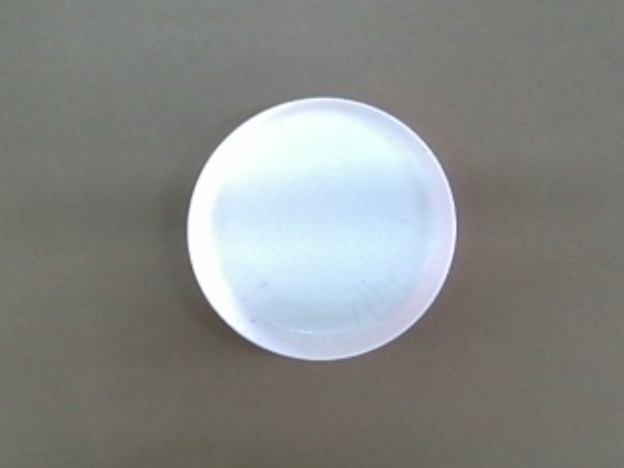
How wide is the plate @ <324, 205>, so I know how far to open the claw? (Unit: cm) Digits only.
18.6
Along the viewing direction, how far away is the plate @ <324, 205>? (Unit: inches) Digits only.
20.8
